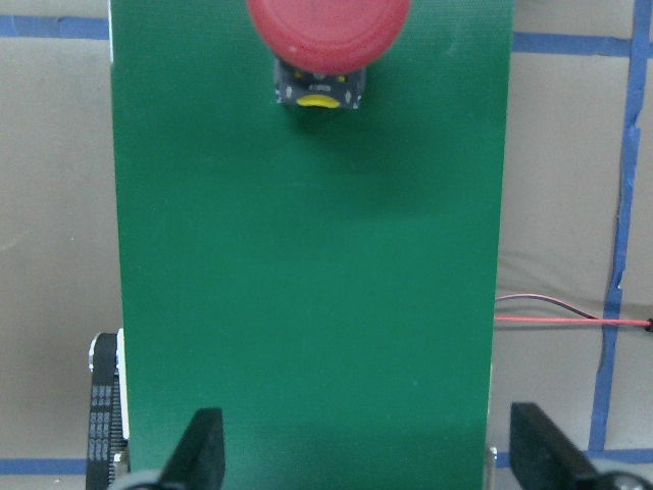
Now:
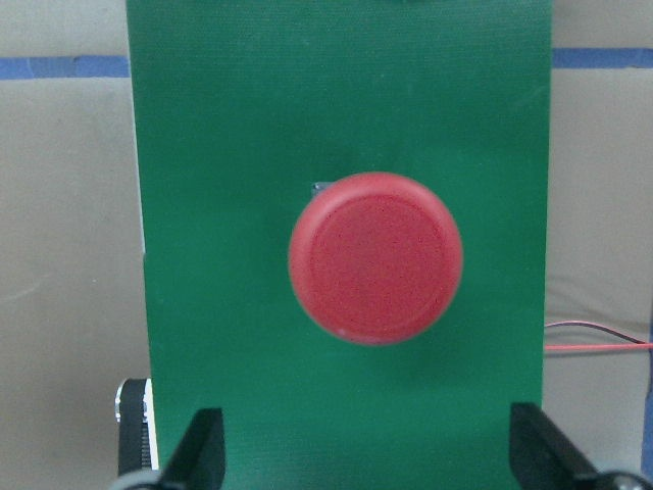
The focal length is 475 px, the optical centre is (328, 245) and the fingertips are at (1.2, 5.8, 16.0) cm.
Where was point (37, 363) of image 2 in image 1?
[14, 317]
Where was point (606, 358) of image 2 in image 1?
[561, 332]
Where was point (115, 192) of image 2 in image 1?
[95, 152]
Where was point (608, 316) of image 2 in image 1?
[564, 292]
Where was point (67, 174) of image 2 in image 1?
[49, 132]
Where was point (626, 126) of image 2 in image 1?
[589, 109]
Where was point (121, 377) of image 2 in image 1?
[95, 332]
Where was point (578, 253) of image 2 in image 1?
[536, 231]
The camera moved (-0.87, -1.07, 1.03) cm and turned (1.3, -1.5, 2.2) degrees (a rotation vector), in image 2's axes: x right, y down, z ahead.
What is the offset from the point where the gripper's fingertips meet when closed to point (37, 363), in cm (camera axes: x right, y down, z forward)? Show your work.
In image 1: (14, 317)
Lens distortion: small
Without the rotation = (14, 317) rotated by (-1.3, 1.5, -2.2) degrees = (34, 338)
Disparity in y = 338 − 363 = -25 px
Pixels from centre = 338 − 245 = 93 px
Depth = (focal length × move down − pixels from centre × move ahead) ÷ disparity = (475 × (-1.07) − 93 × 1.03) ÷ (-25) = (-508.25 − 95.79) ÷ (-25) = -604.04 ÷ (-25) = 24.2 cm
Right of the camera = (x − centre x) × depth ÷ focal length = (37 − 328) × 24.2 ÷ 475 = -14.8 cm
Down from the camera = (y − centre y) × depth ÷ focal length = (363 − 245) × 24.2 ÷ 475 = 6.0 cm
Offset = (right, down, depth) − fingertips = (-14.8, 6.0, 24.2) − (1.2, 5.8, 16.0) = (-16.0, 0.2, 8.2) cm
Between the fingers? no
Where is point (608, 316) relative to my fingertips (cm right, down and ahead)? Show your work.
In image 1: (564, 292)
Lens distortion: small
Without the rotation = (564, 292) rotated by (-1.3, 1.5, -2.2) degrees = (582, 294)
Disparity in x = 582 − 608 = -26 px
Pixels from centre = 582 − 328 = 254 px
Depth = (focal length × move right − pixels from centre × move ahead) ÷ disparity = (475 × (-0.87) − 254 × 1.03) ÷ (-26) = (-413.25 − 261.62) ÷ (-26) = -674.87 ÷ (-26) = 26.0 cm
Right of the camera = (x − centre x) × depth ÷ focal length = (608 − 328) × 26.0 ÷ 475 = 15.3 cm
Down from the camera = (y − centre y) × depth ÷ focal length = (316 − 245) × 26.0 ÷ 475 = 3.9 cm
Offset = (right, down, depth) − fingertips = (15.3, 3.9, 26.0) − (1.2, 5.8, 16.0) = (14.1, -1.9, 10.0) cm
Between the fingers? no
